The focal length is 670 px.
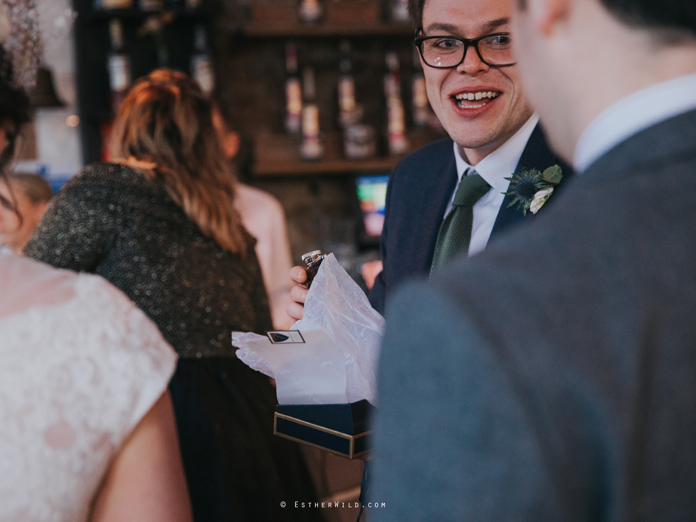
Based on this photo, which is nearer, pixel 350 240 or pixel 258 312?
pixel 258 312

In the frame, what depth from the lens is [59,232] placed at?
1783mm

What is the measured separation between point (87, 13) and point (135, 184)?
2.06m

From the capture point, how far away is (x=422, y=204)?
1.56 m

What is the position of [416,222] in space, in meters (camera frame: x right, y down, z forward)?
(0.16, -0.09, 1.54)

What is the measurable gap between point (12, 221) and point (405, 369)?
108 inches

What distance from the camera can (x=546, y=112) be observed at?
23.7 inches

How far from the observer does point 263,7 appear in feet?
11.9

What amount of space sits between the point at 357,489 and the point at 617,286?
1.36m

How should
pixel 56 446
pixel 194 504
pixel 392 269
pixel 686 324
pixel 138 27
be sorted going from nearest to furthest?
pixel 686 324 < pixel 56 446 < pixel 392 269 < pixel 194 504 < pixel 138 27

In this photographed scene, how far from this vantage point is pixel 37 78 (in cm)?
321

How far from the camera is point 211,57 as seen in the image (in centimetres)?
358

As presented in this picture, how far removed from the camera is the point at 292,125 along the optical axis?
381 cm

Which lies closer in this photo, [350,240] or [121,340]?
[121,340]

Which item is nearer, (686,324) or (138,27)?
(686,324)

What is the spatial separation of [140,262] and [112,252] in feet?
0.29

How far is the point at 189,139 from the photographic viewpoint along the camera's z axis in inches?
79.9

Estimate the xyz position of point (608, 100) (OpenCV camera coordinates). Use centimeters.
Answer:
(21, -13, 55)

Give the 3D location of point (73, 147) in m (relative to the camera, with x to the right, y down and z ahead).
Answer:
(-1.53, -0.64, 3.69)

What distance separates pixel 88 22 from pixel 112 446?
123 inches

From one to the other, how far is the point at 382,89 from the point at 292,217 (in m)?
0.96

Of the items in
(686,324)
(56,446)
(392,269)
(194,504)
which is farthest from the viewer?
(194,504)

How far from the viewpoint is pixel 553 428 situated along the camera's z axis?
45 cm
